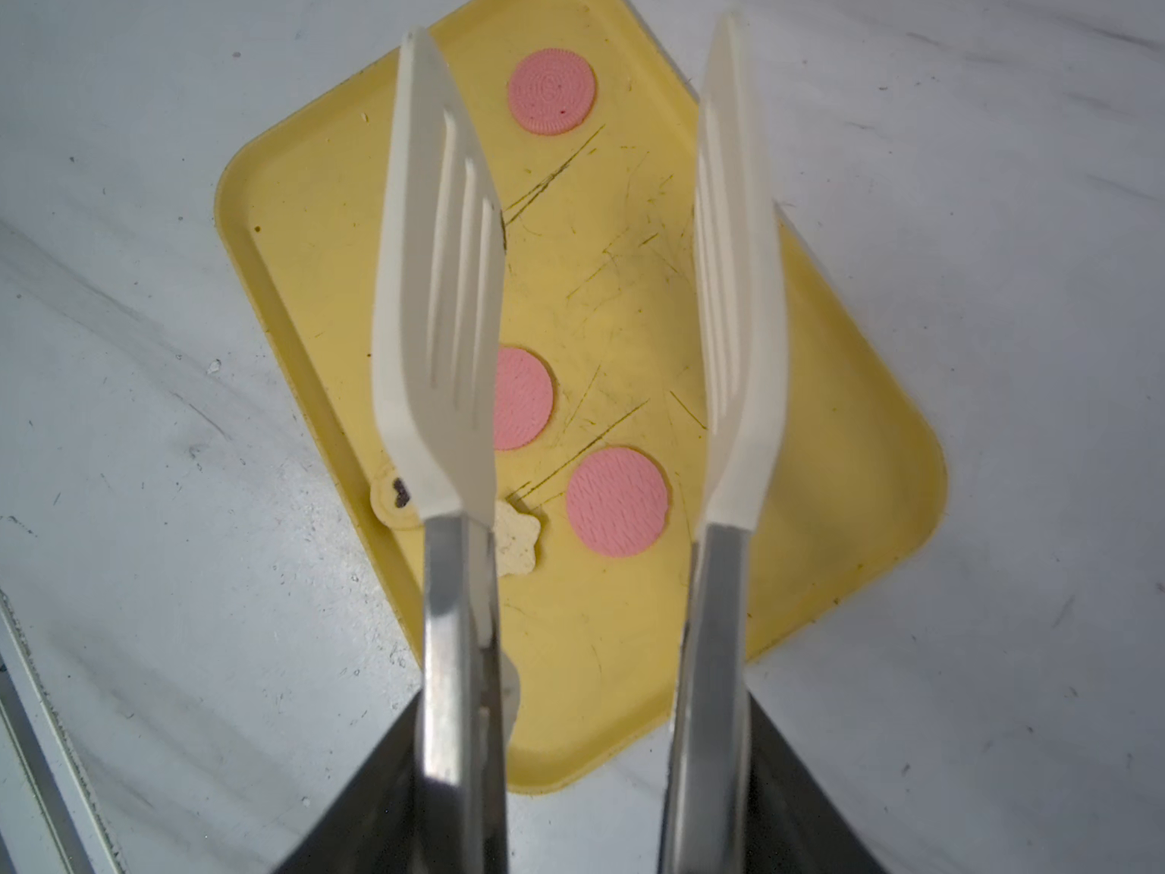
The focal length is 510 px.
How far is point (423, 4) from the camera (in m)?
0.272
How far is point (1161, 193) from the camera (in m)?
0.223
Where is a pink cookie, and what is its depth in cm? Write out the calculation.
Position in the image: (619, 489)
Opposite edges: (566, 502), (667, 502)
Apparent size = 667 - 566 = 101 px
Physical size ≈ 4.3 cm
Depth = focal length * physical size / apparent size = 510 * 4.3 / 101 = 21.7 cm
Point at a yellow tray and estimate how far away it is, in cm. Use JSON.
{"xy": [598, 186], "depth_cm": 24.3}
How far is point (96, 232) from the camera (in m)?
0.265
